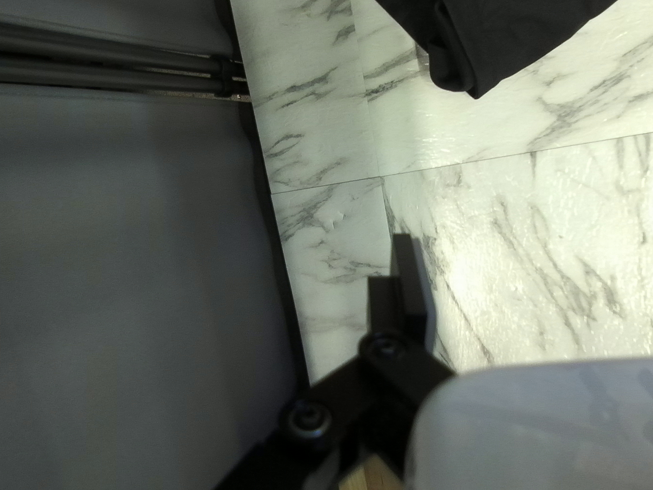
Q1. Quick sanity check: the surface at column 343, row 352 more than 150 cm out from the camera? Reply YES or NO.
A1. NO

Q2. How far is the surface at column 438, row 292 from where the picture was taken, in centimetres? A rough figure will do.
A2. 61 cm or so.

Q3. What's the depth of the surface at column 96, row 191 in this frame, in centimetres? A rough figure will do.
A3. It's 46 cm away.

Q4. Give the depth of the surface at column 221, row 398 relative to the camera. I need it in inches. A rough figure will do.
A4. Roughly 23 in.

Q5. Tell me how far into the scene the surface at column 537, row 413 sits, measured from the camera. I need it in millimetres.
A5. Looks like 67 mm.

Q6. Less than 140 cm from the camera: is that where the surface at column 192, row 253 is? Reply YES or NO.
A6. YES

